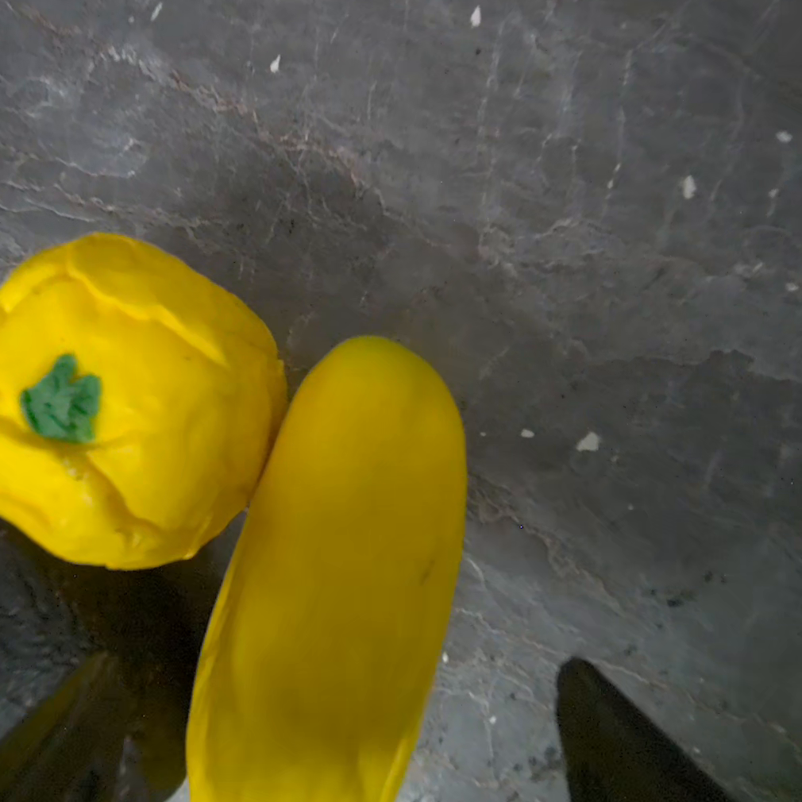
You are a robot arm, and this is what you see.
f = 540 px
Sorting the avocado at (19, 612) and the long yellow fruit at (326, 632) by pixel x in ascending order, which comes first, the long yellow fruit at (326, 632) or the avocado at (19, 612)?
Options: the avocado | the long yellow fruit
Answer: the avocado
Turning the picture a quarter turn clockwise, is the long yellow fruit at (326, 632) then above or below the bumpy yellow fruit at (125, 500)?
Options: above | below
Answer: below
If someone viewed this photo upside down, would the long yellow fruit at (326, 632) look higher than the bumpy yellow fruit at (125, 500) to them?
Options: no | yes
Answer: yes
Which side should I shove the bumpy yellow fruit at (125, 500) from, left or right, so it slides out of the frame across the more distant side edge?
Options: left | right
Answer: left
